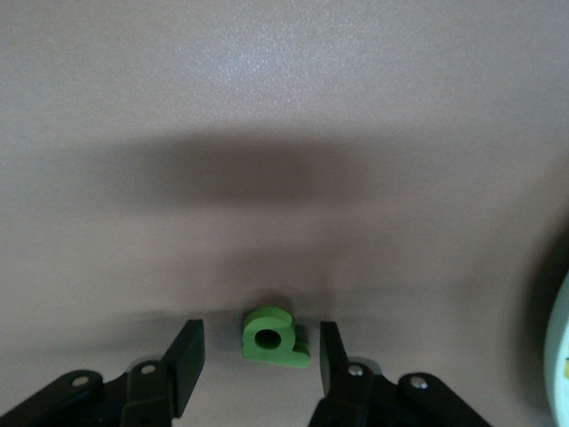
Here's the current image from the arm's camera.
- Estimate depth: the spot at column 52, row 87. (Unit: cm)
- 13.3 centimeters
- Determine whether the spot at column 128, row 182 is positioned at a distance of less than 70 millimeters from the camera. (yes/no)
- no
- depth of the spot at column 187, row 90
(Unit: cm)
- 13.3 centimeters
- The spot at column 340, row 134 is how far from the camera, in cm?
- 13.7 centimeters
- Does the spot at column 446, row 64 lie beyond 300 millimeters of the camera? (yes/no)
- no
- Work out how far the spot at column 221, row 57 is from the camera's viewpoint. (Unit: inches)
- 5.1 inches
